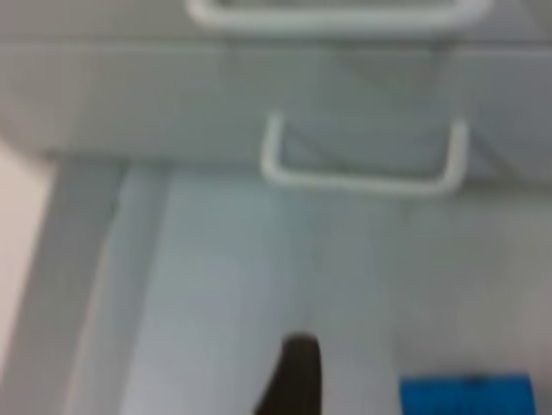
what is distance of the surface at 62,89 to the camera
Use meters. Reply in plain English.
It's about 0.224m away.
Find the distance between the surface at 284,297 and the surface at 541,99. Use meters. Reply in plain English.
It's about 0.188m.
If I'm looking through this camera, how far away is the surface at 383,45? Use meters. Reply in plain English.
It's about 0.175m away.
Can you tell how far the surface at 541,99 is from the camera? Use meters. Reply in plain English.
0.186m from the camera.
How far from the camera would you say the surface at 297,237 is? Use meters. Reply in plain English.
Looks like 0.349m.
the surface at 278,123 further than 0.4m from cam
Nope
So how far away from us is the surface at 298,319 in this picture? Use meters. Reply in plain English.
0.331m, roughly.
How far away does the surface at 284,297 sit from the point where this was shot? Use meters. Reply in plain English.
Looks like 0.337m.
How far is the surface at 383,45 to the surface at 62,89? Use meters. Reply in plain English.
I'd say 0.119m.
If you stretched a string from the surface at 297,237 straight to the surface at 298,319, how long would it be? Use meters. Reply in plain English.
Somewhere around 0.048m.
